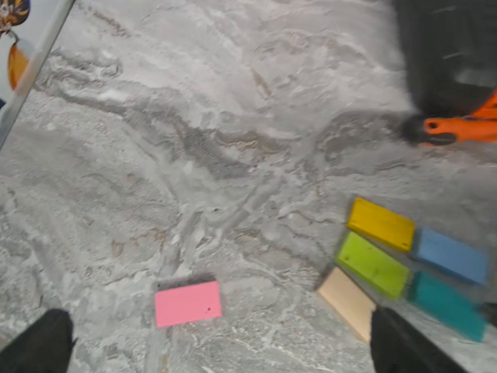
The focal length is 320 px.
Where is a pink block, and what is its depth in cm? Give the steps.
Location: (188, 303)
Edge pixels: (155, 310), (220, 298)
Apparent size = √((220 - 155)² + (310 - 298)²) = 66 px
Actual size ≈ 6.1 cm
Depth = focal length · actual size / apparent size = 320 · 6.1 / 66 = 29.6 cm
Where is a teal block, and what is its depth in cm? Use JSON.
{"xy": [446, 306], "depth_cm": 29.3}
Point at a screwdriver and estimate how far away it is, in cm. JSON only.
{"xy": [460, 129], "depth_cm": 35.3}
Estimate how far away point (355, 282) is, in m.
0.314
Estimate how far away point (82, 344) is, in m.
0.296
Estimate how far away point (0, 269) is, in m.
0.323
